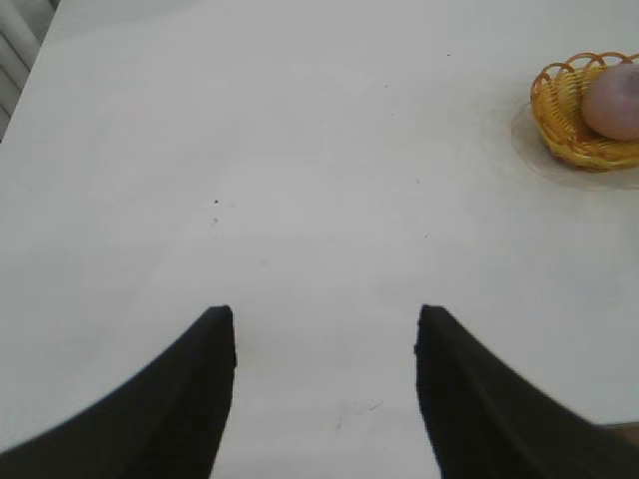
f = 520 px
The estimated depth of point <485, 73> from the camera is 52cm.
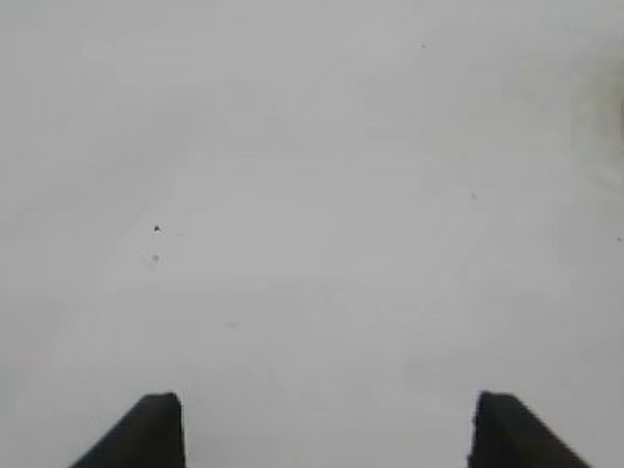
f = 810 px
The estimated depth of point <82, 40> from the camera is 52cm.
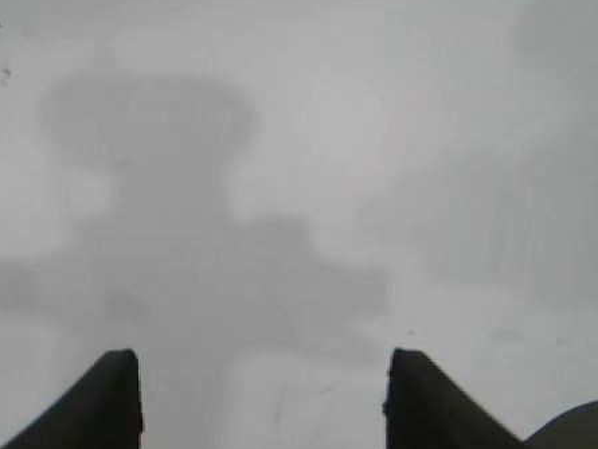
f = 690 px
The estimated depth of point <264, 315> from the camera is 30cm.
